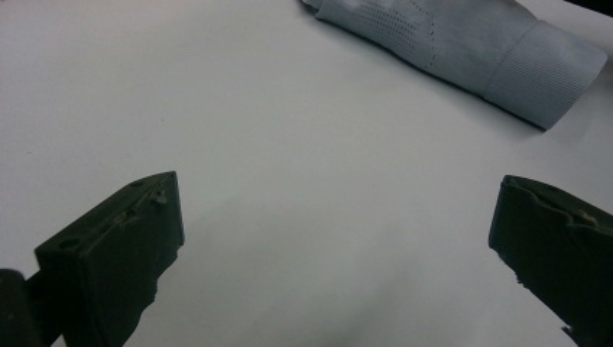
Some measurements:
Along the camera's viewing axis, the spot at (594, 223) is 6.3 cm out.
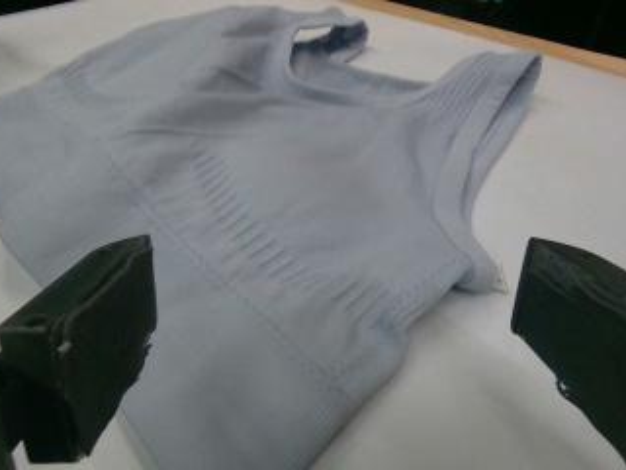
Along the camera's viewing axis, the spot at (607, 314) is 7.1 cm out.
